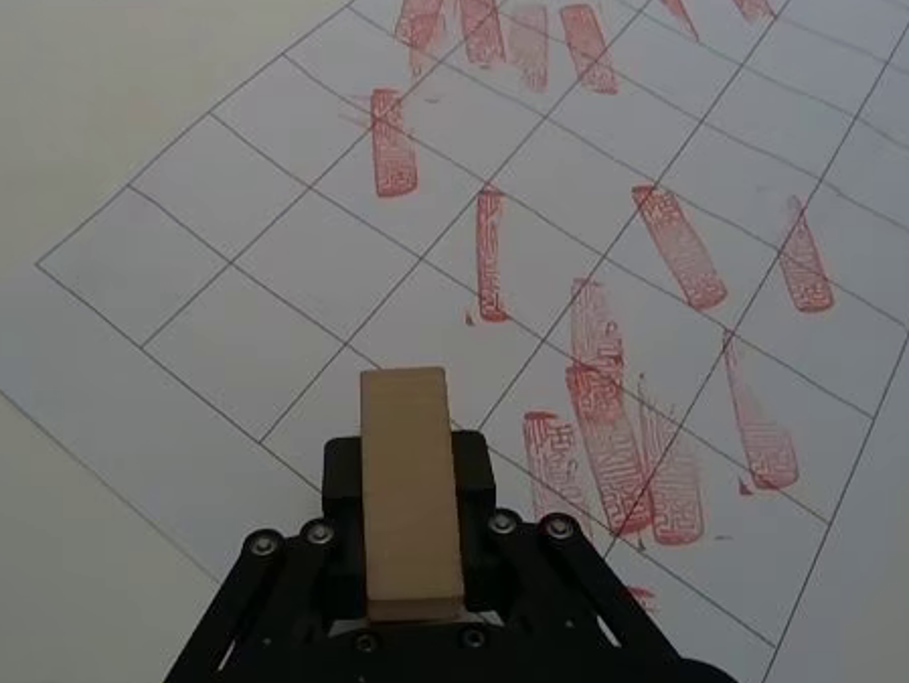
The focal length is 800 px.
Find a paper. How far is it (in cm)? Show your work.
Position in the image: (610, 163)
Opposite edges: (194, 124), (869, 431)
Span in the image = sqrt((869 - 194)^2 + (431 - 124)^2) = 742 px
Physical span ≈ 18.4 cm
Distance from the camera = focal length * physical span / span in the image = 800 * 18.4 / 742 = 19.8 cm
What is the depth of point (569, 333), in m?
0.191
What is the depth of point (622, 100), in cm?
22.7
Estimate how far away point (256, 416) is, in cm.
17.8
